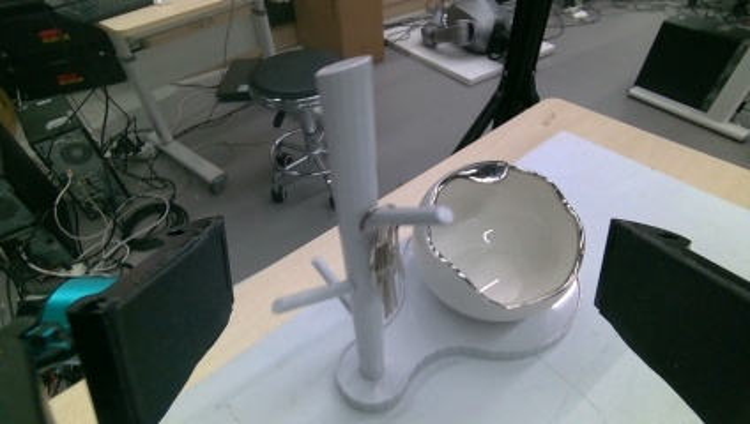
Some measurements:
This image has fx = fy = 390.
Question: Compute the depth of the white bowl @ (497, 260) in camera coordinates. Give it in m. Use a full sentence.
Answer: The white bowl @ (497, 260) lies at roughly 0.359 metres from the camera.

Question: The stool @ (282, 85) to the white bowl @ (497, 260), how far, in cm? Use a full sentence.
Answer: Going straight from the stool @ (282, 85) to the white bowl @ (497, 260) covers 93.9 centimetres.

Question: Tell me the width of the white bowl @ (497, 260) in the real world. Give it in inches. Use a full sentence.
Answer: Side to side, the width of the white bowl @ (497, 260) is about 5.1 inches.

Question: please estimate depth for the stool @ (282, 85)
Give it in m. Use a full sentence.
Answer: Looking through the camera, the stool @ (282, 85) is about 1.110 metres away.

